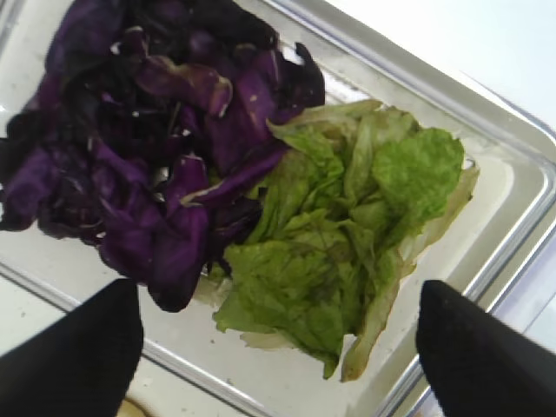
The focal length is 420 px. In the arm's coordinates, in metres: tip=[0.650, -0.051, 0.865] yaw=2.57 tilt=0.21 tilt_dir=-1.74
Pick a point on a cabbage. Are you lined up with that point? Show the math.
Cabbage: at (148, 148)
Where the gripper would land: (288, 260)
Offset right in the image ≈ -0.056 m
Offset up in the image ≈ 0.041 m
Image right, in the arm's axes = (cos(yaw), sin(yaw)) = (cos(2.57), sin(2.57)) = (-0.841, 0.541)
Image up, in the arm's axes = (-sin(yaw), cos(yaw)) = (-0.541, -0.841)
Move = offset right × image right + offset up × image up = -0.056 × (-0.841, 0.541) + 0.041 × (-0.541, -0.841) = (0.025, -0.065) m
Goal = tip + move = (0.650, -0.051) + (0.025, -0.065) = (0.675, -0.116) m
Length of the move = √(0.025² + (-0.065)²) = 0.070 m
Lined up (within 0.02 m)? 0.070 ≥ 0.02, so no
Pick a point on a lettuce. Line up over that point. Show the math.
Lettuce: at (339, 234)
Where the gripper would land: (288, 260)
Offset right in the image ≈ 0.019 m
Offset up in the image ≈ 0.009 m
Image right, in the arm's axes = (cos(yaw), sin(yaw)) = (cos(2.57), sin(2.57)) = (-0.841, 0.541)
Image up, in the arm's axes = (-sin(yaw), cos(yaw)) = (-0.541, -0.841)
Move = offset right × image right + offset up × image up = 0.019 × (-0.841, 0.541) + 0.009 × (-0.541, -0.841) = (-0.021, 0.003) m
Goal = tip + move = (0.650, -0.051) + (-0.021, 0.003) = (0.629, -0.048) m
Length of the move = √((-0.021)² + 0.003²) = 0.021 m
Lined up before moving (within 0.02 m)? 0.021 ≥ 0.02, so no
